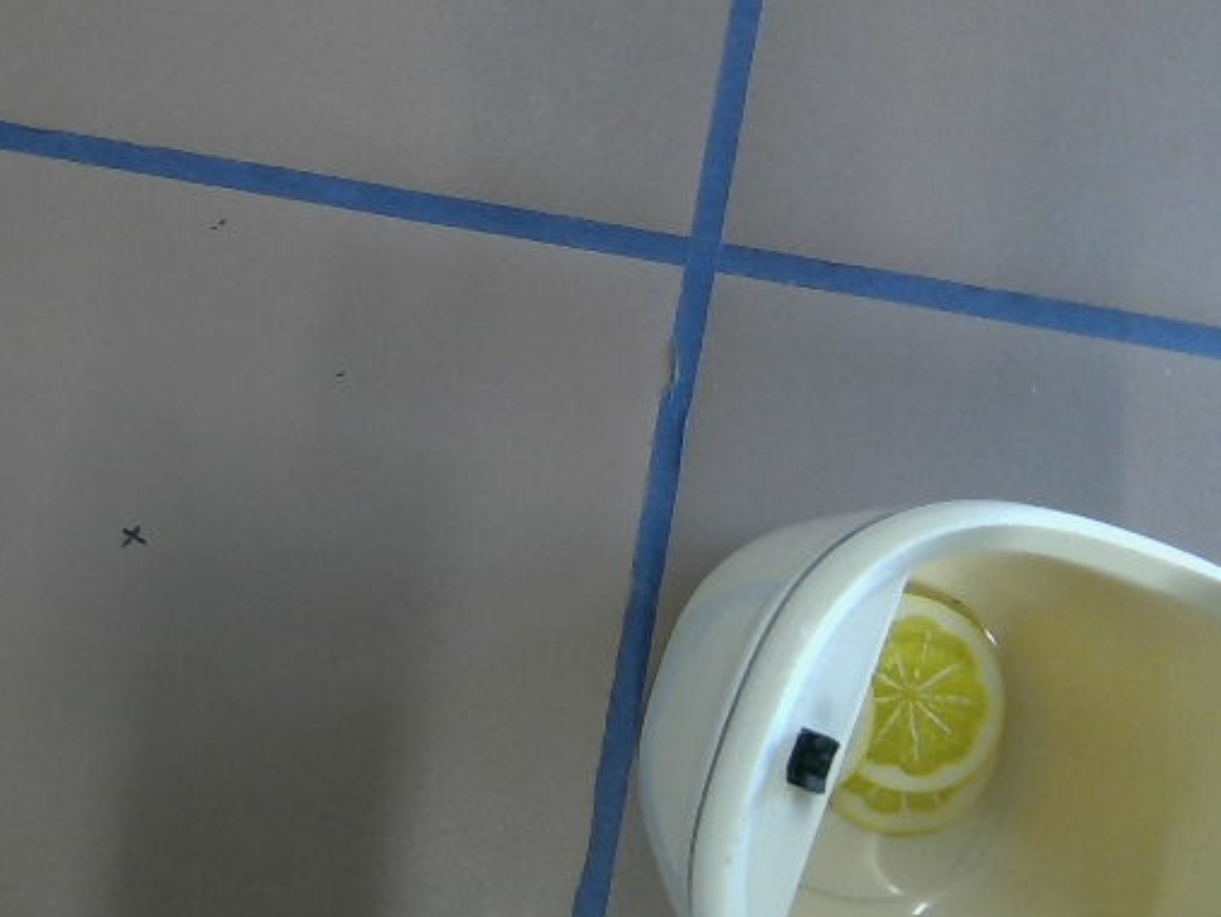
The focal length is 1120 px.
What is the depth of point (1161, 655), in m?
0.28
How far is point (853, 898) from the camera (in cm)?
34.9
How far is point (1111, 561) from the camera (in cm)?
22.6
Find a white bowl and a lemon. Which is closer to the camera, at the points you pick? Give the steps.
White bowl: pixel (739, 696), depth ≈ 23.2 cm
Lemon: pixel (922, 713), depth ≈ 34.9 cm
Compare the depths: 23.2 < 34.9
Closer to the camera: white bowl
